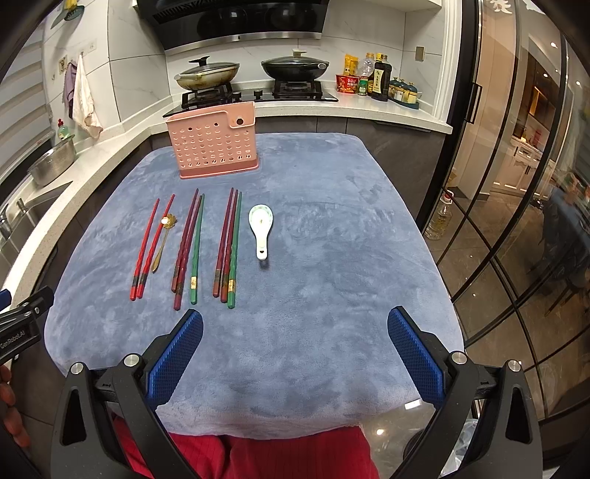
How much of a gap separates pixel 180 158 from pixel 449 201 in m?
1.476

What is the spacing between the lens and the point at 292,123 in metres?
0.778

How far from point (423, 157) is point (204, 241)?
1029 mm

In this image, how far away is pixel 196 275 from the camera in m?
0.288

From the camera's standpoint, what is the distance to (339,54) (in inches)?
37.87

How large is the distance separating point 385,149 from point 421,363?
994 mm

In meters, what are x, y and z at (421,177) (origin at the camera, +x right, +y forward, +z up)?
(0.630, 0.993, 0.358)

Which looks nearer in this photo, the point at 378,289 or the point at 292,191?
the point at 378,289

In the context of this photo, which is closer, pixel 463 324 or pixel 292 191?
pixel 292 191

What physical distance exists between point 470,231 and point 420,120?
1279mm

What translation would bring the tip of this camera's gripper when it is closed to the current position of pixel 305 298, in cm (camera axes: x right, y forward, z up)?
(1.0, 14.3, -2.5)

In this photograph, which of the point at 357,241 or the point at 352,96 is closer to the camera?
the point at 357,241

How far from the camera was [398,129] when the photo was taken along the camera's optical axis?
0.806 meters

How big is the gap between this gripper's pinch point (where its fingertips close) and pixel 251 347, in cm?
13.2

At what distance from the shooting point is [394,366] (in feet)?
0.686

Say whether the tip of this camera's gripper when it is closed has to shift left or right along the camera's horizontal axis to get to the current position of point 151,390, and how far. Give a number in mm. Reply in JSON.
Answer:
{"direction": "left", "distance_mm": 51}

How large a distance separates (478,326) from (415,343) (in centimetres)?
147.9

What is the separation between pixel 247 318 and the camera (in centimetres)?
25.3

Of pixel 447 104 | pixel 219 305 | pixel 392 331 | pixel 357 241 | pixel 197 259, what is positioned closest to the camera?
pixel 392 331

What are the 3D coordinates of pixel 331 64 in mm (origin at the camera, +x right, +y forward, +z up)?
(206, 1011, 1076)

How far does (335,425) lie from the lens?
175mm

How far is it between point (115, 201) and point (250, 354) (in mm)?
489

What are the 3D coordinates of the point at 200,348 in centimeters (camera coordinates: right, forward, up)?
(-10.9, 22.3, -11.4)

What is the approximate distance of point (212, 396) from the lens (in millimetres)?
186

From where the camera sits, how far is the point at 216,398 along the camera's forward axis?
7.27 inches

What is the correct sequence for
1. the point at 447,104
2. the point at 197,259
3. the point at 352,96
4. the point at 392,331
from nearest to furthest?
the point at 392,331 < the point at 197,259 < the point at 447,104 < the point at 352,96

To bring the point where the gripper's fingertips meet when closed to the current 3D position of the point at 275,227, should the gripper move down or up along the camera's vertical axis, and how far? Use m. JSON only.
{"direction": "up", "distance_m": 0.069}
